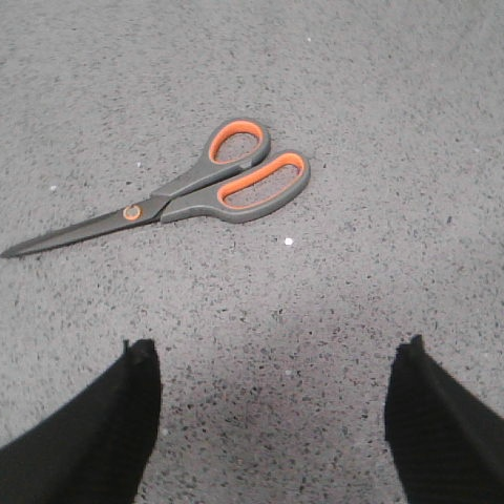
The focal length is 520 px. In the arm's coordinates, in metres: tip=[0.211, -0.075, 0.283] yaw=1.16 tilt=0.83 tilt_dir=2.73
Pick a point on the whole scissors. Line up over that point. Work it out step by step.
Whole scissors: pixel (184, 190)
Spot straight below the gripper: (261, 446)
Error right in the picture ≈ -0.055 m
Error up in the picture ≈ 0.152 m
Picture right, in the arm's axes = (cos(yaw), sin(yaw)) = (cos(1.16), sin(1.16)) = (0.399, 0.917)
Picture up, in the arm's axes = (-sin(yaw), cos(yaw)) = (-0.917, 0.399)
Move = error right × picture right + error up × picture up = -0.055 × (0.399, 0.917) + 0.152 × (-0.917, 0.399) = (-0.161, 0.010) m
Target = tip + move = (0.211, -0.075) + (-0.161, 0.010) = (0.050, -0.065) m
Length of the move = √((-0.161)² + 0.010²) = 0.161 m
Lined up to begin with (within 0.02 m)? 0.161 ≥ 0.02, so no
